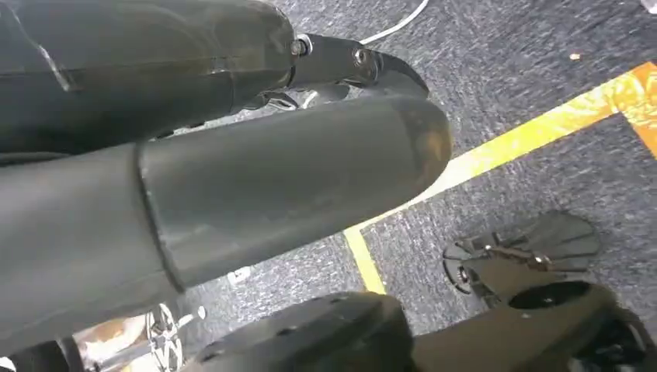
Query: Need depth of the floor near 543,92 from the camera. Answer in cm. No need to be exact. Use a full sentence.
Result: Along the camera's viewing axis, the floor near 543,92 is 53 cm out.
Query: Need depth of the spot at 491,197 from the camera. Answer in cm. No need to be exact. Use a full sentence.
Result: Along the camera's viewing axis, the spot at 491,197 is 58 cm out.
Query: Need depth of the spot at 548,298 from the camera. Answer in cm. No need to be exact. Use a full sentence.
Result: Along the camera's viewing axis, the spot at 548,298 is 22 cm out.
